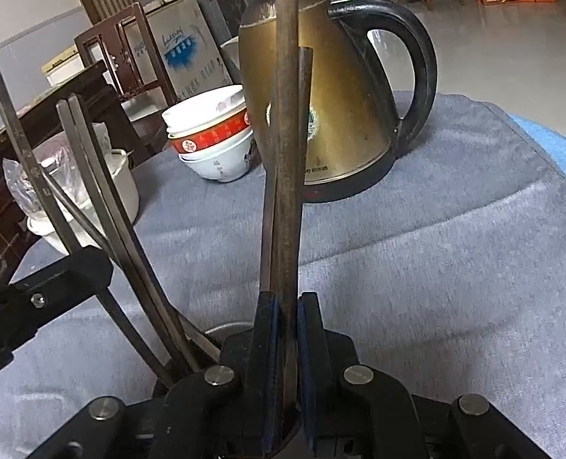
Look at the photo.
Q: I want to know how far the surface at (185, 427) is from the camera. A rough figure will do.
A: 0.07 m
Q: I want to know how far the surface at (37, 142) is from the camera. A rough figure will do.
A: 0.62 m
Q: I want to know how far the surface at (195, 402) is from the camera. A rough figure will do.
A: 0.07 m
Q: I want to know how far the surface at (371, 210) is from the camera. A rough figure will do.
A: 0.37 m
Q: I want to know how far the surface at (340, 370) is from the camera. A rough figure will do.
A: 0.09 m
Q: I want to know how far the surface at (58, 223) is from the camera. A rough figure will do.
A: 0.14 m
